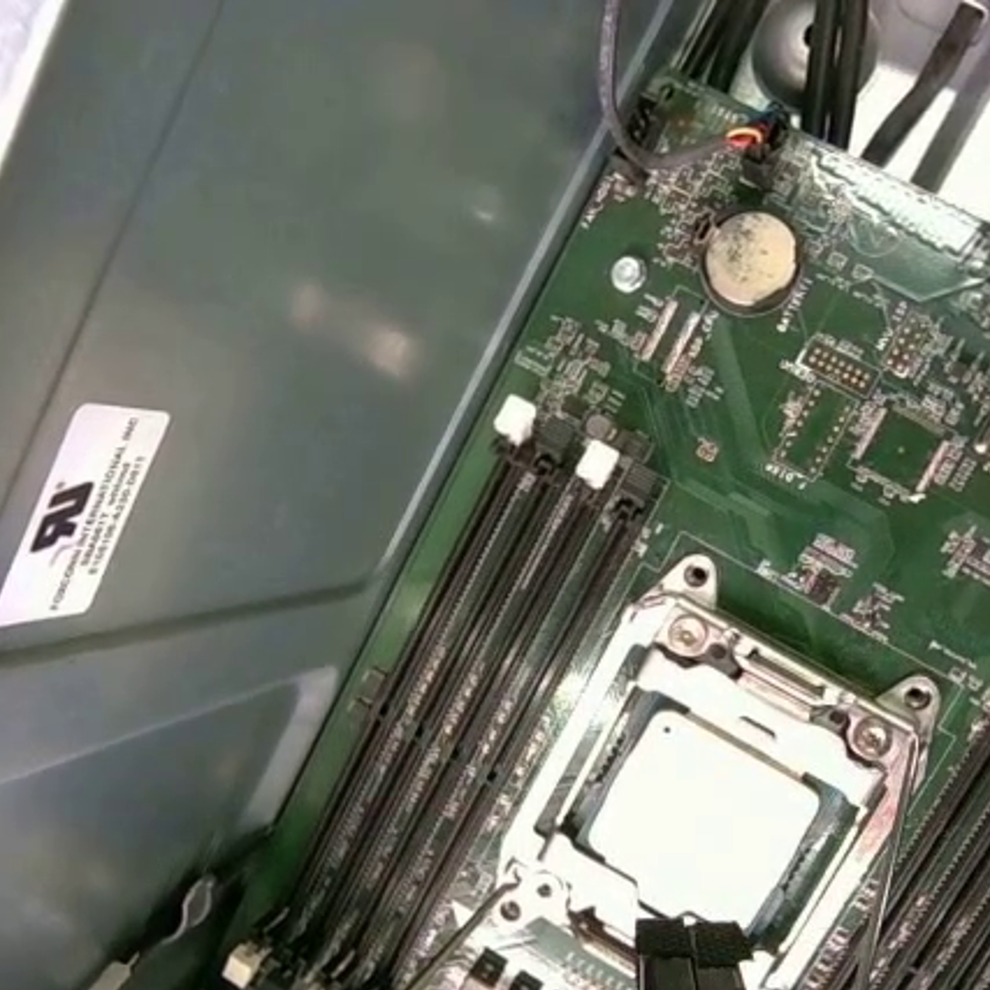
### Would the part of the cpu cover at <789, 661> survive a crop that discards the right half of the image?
no

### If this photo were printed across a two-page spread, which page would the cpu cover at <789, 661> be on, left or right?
right

